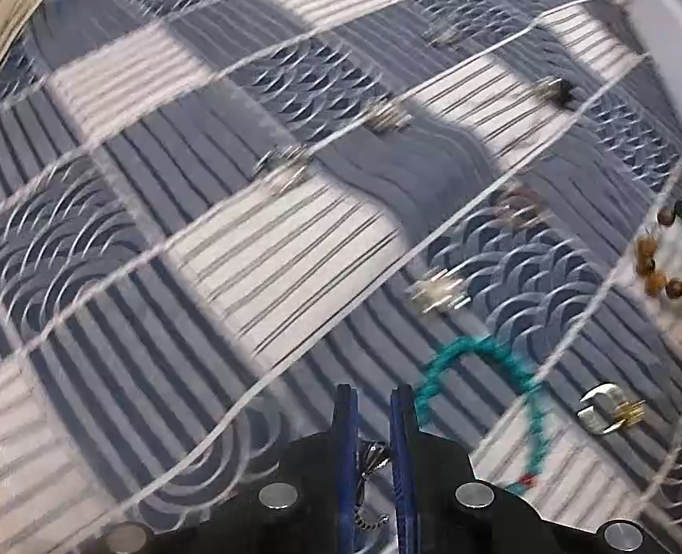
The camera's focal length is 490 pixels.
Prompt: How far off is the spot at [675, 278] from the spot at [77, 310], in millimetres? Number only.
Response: 283

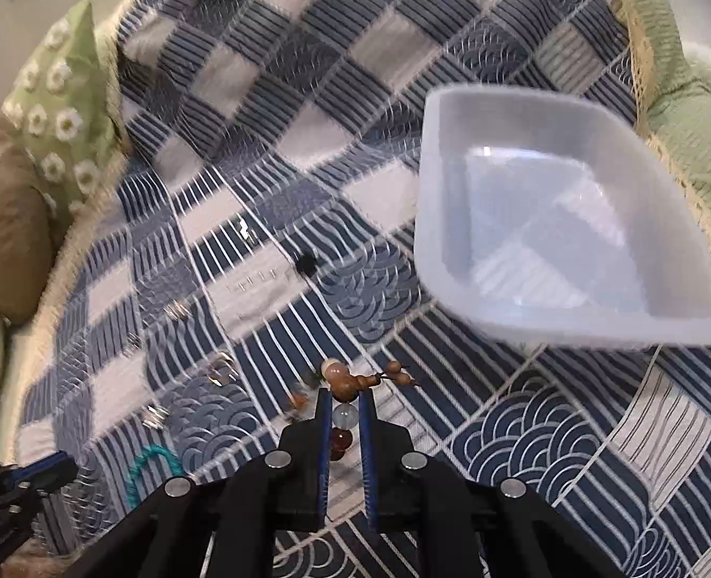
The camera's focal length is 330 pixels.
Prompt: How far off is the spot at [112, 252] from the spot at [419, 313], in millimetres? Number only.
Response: 394

